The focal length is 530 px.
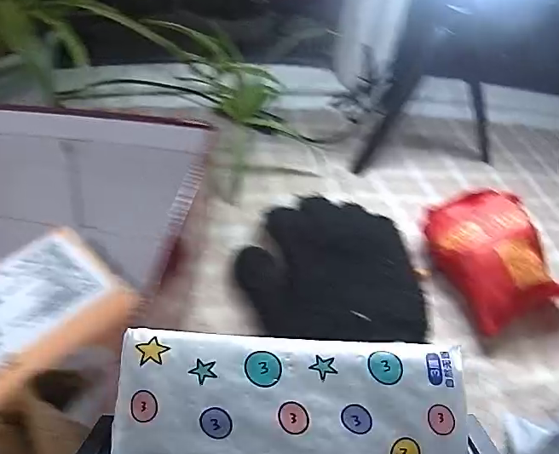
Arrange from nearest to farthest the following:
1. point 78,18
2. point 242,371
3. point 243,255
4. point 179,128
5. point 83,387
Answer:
point 242,371 < point 83,387 < point 179,128 < point 243,255 < point 78,18

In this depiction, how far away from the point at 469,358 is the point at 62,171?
0.988 ft

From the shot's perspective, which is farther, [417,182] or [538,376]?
[417,182]

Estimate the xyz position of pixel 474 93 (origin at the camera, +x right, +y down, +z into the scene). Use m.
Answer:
(0.189, -0.135, 0.484)

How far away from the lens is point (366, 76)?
551mm

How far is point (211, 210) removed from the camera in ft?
1.339

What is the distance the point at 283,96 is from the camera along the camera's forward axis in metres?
0.570

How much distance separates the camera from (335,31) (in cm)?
56.9

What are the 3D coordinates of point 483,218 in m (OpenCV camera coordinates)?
(0.153, -0.009, 0.377)

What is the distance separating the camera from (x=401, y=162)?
505 millimetres

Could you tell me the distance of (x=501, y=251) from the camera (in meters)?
0.351

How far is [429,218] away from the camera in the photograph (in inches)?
15.41

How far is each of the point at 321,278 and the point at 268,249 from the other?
0.053 m

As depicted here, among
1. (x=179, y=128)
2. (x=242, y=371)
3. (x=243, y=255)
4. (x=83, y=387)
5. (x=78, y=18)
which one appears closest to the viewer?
(x=242, y=371)

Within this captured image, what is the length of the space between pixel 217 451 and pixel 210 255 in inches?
11.20

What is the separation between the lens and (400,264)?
1.179 feet

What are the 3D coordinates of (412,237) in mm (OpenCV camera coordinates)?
(108, 7, 420)

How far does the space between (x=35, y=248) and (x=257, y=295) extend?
14.2cm

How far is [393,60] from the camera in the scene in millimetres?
529

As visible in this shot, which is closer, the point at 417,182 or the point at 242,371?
the point at 242,371

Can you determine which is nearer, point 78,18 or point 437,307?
point 437,307

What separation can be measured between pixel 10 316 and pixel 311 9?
44.6cm

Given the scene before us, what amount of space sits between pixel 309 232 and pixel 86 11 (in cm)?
25.1
